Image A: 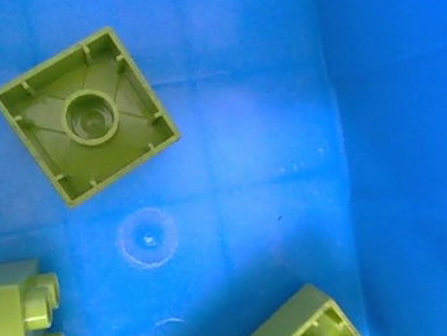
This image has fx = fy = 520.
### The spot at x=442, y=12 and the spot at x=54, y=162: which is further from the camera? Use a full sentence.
Out of the spot at x=442, y=12 and the spot at x=54, y=162, the one further from the camera is the spot at x=54, y=162.

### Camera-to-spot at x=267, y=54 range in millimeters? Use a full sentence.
The spot at x=267, y=54 sits 156 mm from the camera.

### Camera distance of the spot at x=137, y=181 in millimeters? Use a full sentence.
The camera is separated from the spot at x=137, y=181 by 149 mm.

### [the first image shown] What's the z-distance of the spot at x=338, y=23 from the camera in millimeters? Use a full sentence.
Looking through the camera, the spot at x=338, y=23 is about 149 mm away.

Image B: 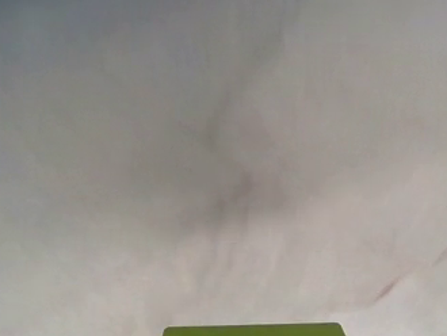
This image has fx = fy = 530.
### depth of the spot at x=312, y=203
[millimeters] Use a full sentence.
In camera coordinates, the spot at x=312, y=203 has a depth of 158 mm.

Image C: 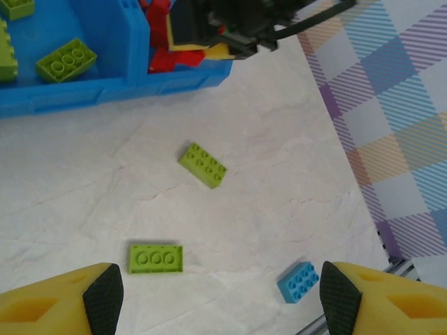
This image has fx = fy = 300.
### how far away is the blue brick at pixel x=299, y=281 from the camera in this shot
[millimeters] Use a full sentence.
From where the picture was taken, the blue brick at pixel x=299, y=281 is about 433 mm away.

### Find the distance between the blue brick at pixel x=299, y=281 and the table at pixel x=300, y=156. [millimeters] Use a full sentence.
The straight-line distance between the blue brick at pixel x=299, y=281 and the table at pixel x=300, y=156 is 227 mm.

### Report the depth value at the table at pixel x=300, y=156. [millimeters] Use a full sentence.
The z-distance from the camera to the table at pixel x=300, y=156 is 562 mm.

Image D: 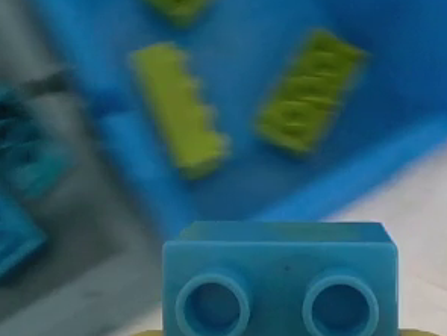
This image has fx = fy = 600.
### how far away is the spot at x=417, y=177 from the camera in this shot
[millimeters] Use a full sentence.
Relative to the camera, the spot at x=417, y=177 sits at a depth of 313 mm.

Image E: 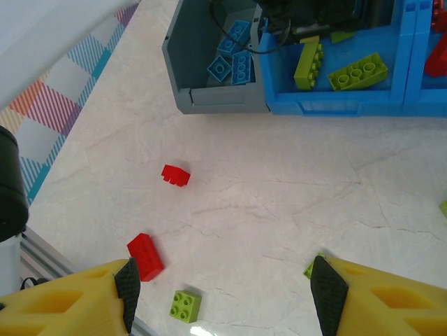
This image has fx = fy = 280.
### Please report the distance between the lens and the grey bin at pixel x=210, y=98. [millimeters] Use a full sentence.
From the viewpoint of this photo, the grey bin at pixel x=210, y=98 is 403 mm away.

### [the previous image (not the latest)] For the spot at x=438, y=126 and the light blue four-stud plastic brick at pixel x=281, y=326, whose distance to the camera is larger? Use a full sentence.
Checking the spot at x=438, y=126 against the light blue four-stud plastic brick at pixel x=281, y=326, the farther from the camera turns out to be the spot at x=438, y=126.

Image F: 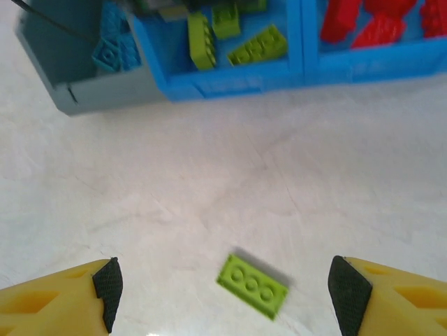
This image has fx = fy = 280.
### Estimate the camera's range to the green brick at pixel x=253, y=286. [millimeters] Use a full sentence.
The green brick at pixel x=253, y=286 lies at roughly 257 mm from the camera.

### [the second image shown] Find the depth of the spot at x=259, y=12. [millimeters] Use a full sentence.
Seen from the camera, the spot at x=259, y=12 lies at a depth of 156 mm.

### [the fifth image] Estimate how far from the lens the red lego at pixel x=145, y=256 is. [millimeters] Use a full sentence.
The red lego at pixel x=145, y=256 lies at roughly 400 mm from the camera.

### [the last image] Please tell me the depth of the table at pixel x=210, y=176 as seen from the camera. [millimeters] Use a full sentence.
In camera coordinates, the table at pixel x=210, y=176 has a depth of 312 mm.

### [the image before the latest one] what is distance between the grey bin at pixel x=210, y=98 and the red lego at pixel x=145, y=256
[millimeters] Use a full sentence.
The red lego at pixel x=145, y=256 lies at a distance from the grey bin at pixel x=210, y=98 of about 250 mm.

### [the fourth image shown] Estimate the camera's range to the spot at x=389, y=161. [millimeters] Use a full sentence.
The spot at x=389, y=161 lies at roughly 256 mm from the camera.

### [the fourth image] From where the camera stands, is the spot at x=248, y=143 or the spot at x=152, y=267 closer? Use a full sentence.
Measured from the camera, the closer of the spot at x=248, y=143 and the spot at x=152, y=267 is the spot at x=152, y=267.

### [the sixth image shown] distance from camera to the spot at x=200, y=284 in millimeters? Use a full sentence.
Measured from the camera, the spot at x=200, y=284 is 282 mm away.

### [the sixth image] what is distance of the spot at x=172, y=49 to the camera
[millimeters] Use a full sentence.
Along the camera's viewing axis, the spot at x=172, y=49 is 308 mm out.

